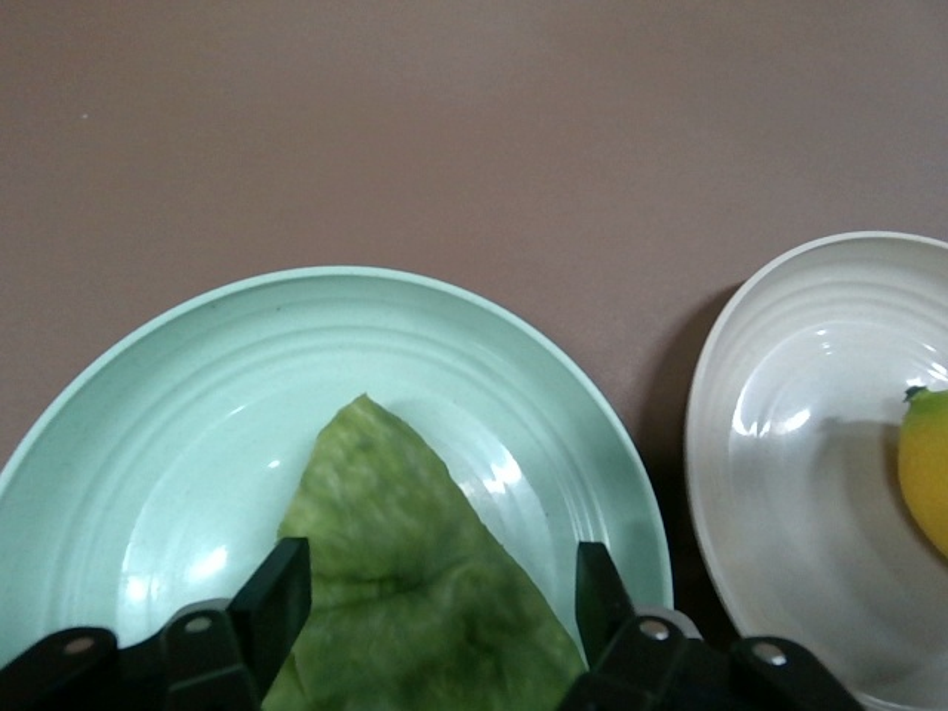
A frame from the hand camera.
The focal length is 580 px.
How far forward until the jaws are level with the lemon (inches)?
Answer: 1.5 in
Quick one: fingertip distance to the mint green plate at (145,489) (inches)?
Answer: 3.8 in
What translation of the gripper, in its own frame, lands the fingertips on the green lettuce (inches)?
Answer: left by 0.2 in, then down by 0.5 in, then back by 0.1 in
What planar move lines the claw up with the lemon, no forward motion (inches)?
Answer: right by 6.6 in, then up by 1.3 in
